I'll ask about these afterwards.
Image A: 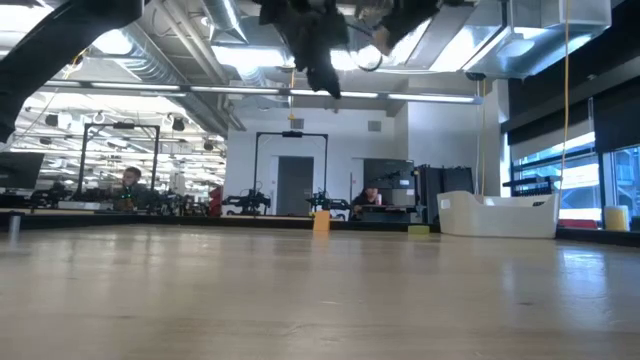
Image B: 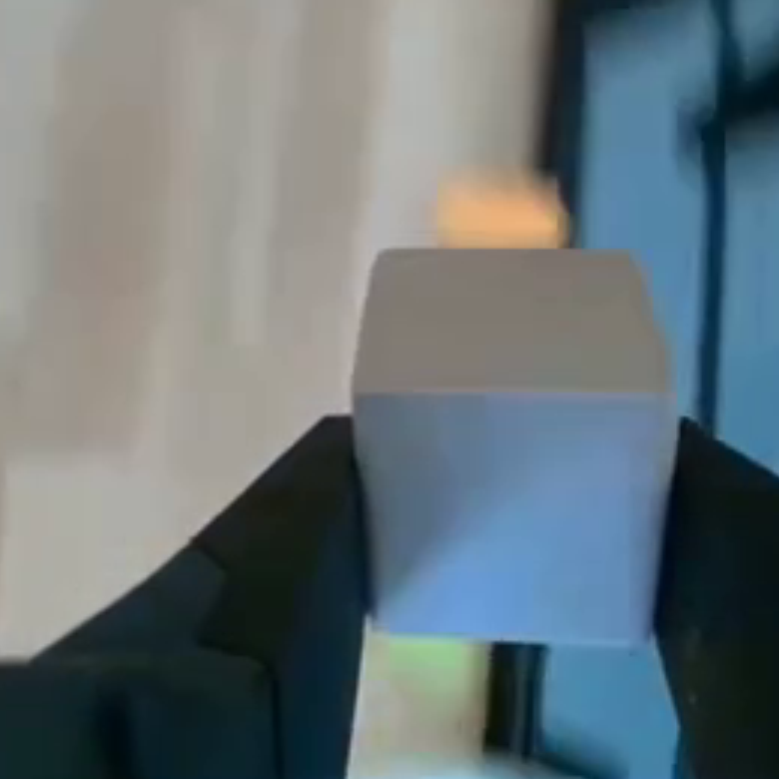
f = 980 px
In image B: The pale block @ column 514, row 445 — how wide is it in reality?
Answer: about 0.030 meters
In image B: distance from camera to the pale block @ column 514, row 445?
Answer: about 0.090 meters
